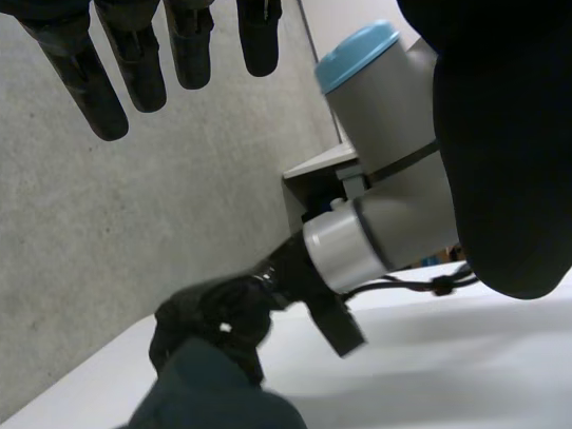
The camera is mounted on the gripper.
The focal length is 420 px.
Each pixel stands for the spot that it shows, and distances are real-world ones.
* **pixel [363, 251] to pixel [292, 230] straight line:** 145.7cm
* **depth order pixel [197, 256] vs pixel [298, 162] - farther:** Pixel [298, 162]
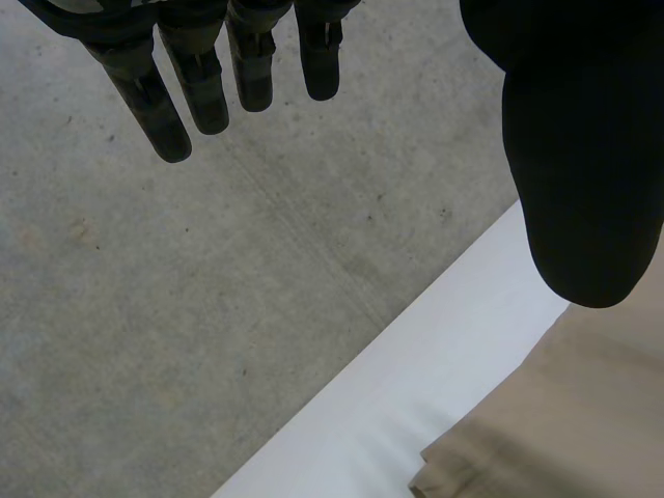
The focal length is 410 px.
* **pixel [315, 316] to pixel [173, 446] straight line:** 27.4cm
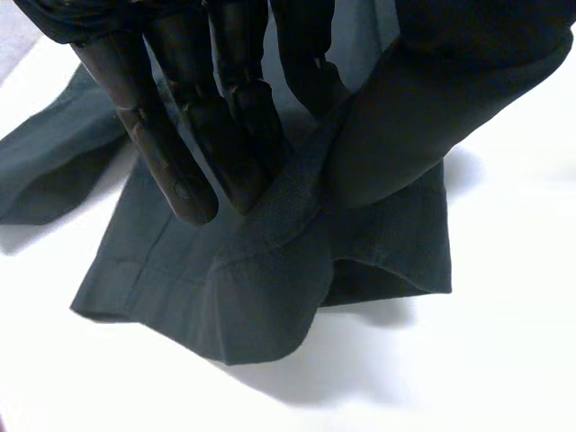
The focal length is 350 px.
* **pixel [519, 287] to pixel [515, 121] straight line:** 15.2cm
